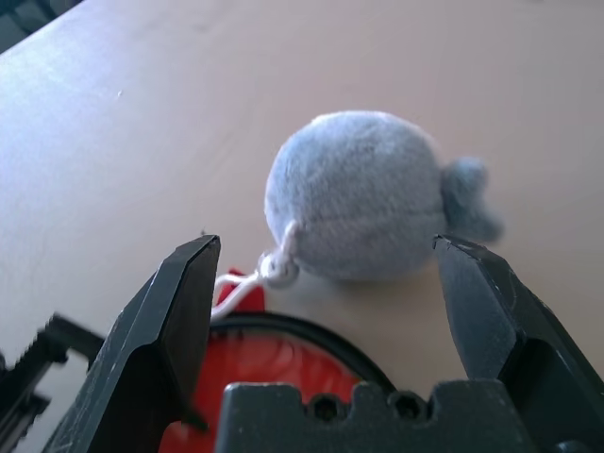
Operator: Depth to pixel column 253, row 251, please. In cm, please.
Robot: 21.6
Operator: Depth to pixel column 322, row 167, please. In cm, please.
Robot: 13.8
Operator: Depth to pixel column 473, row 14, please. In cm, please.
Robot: 29.9
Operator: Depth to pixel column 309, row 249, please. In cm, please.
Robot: 14.9
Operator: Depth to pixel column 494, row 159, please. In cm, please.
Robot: 21.2
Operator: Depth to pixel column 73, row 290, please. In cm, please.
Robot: 23.2
